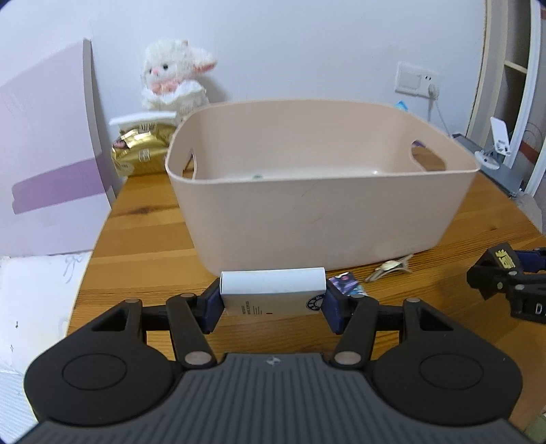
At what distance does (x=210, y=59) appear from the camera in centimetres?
40.3

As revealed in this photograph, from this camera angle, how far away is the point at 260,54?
0.483 m

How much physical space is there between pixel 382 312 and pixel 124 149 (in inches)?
16.83

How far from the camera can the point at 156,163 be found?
374 mm

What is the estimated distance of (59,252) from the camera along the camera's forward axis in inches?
21.46

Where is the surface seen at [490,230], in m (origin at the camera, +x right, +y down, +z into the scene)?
(0.325, 0.013, 0.278)

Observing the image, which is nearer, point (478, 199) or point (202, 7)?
point (478, 199)

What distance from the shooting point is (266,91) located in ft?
1.784

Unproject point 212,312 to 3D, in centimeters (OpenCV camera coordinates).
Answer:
(-2.8, 4.2, 11.0)

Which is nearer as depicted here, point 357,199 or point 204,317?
point 204,317

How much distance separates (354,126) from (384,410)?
1.157ft

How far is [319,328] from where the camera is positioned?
0.641 feet

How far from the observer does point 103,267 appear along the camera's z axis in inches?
9.42

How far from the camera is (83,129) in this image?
0.412 meters

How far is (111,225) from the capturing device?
29.3 cm

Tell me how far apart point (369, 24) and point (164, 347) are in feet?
2.382

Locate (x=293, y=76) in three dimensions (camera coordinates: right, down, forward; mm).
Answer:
(48, -341, 530)

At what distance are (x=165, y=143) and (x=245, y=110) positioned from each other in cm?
15.6

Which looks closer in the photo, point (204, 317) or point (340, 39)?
point (204, 317)

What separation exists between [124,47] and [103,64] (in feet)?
0.212

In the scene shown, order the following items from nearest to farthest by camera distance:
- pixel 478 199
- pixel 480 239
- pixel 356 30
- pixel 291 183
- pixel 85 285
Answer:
1. pixel 291 183
2. pixel 85 285
3. pixel 480 239
4. pixel 478 199
5. pixel 356 30

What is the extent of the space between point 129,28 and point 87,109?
7.99 inches

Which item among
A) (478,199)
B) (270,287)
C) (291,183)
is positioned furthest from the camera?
(478,199)
